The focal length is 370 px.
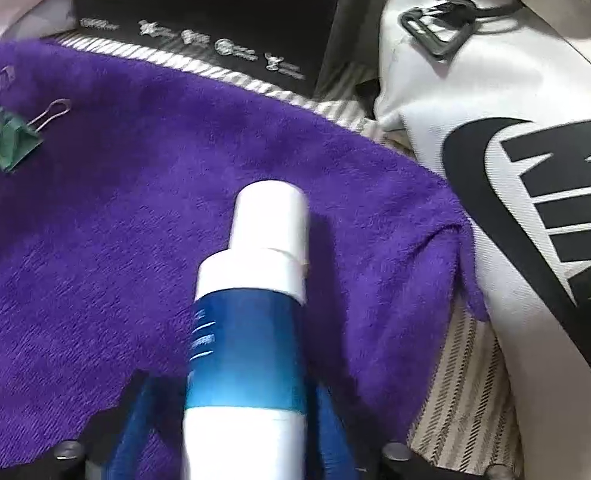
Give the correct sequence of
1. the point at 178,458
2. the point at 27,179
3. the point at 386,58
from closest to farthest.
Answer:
the point at 178,458
the point at 27,179
the point at 386,58

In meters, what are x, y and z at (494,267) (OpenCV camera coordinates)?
(0.079, 0.008, 0.131)

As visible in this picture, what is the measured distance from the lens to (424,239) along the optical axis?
136mm

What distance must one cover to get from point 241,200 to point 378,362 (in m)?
0.077

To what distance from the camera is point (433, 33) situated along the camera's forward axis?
0.468 ft

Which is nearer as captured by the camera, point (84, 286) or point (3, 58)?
point (84, 286)

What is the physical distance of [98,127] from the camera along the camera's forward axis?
0.558ft

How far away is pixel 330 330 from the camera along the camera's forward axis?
0.135 metres

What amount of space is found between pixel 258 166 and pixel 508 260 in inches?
4.47

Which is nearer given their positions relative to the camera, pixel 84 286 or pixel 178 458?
pixel 178 458

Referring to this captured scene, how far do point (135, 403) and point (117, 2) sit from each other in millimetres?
263

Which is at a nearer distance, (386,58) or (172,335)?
(172,335)

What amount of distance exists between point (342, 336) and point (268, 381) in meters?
0.050

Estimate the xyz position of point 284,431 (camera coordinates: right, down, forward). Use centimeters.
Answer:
(-0.1, 4.9, 8.5)

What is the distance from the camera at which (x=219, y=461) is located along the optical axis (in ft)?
0.259

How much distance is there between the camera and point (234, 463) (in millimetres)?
79

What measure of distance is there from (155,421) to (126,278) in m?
0.057

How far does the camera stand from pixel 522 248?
11.7 cm

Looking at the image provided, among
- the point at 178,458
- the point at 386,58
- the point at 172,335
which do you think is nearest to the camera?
the point at 178,458

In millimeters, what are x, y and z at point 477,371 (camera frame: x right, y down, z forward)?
(87, 56, 148)

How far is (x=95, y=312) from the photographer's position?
0.400 feet

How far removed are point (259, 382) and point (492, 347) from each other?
0.413ft

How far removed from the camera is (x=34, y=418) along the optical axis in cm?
9.5
